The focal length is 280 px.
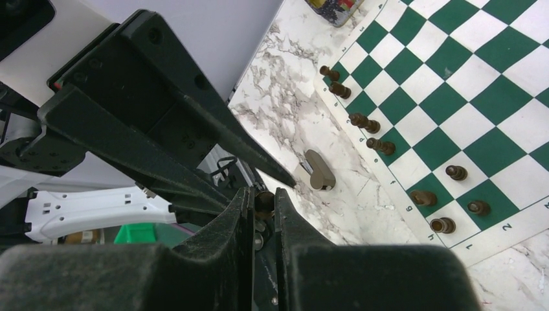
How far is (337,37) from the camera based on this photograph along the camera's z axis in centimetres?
44.8

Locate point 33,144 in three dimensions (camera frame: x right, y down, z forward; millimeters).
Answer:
(-192, -10, 220)

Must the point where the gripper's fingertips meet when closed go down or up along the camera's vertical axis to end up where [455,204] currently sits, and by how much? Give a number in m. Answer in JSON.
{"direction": "down", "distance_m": 0.030}

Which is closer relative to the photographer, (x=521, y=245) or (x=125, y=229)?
(x=521, y=245)

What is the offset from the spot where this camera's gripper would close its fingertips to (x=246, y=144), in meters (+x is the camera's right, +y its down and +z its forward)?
(-0.012, -0.026, 0.014)

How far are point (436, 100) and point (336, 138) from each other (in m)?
0.142

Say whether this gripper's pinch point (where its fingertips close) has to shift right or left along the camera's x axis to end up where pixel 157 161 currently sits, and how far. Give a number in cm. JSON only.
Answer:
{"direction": "left", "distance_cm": 5.8}

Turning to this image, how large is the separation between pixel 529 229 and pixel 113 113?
1.110ft

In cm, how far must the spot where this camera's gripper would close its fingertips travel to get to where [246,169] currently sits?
43.3

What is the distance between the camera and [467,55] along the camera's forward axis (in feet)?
0.994

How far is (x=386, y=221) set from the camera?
1.125 feet

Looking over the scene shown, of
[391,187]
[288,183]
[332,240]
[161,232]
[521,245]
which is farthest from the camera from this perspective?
[161,232]

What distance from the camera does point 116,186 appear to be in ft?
2.212

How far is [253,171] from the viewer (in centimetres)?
56.1

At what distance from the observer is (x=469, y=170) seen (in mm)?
286

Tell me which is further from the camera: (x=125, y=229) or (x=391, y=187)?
(x=125, y=229)

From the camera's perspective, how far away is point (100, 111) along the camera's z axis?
0.444 ft

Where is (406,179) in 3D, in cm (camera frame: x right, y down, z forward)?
(15.5, 2.6, 33.3)

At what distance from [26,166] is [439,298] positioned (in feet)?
1.037

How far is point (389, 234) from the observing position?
338 millimetres

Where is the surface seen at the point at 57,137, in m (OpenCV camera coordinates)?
(-0.173, -0.016, 0.220)

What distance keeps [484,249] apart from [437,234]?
1.65 inches

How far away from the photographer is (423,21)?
34.6 cm

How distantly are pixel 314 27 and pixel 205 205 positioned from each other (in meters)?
0.414

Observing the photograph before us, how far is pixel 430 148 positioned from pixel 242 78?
1.527 ft

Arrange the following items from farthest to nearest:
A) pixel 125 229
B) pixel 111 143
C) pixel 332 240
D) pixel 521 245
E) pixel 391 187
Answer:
pixel 125 229 → pixel 332 240 → pixel 391 187 → pixel 521 245 → pixel 111 143

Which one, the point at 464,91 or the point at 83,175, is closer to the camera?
the point at 464,91
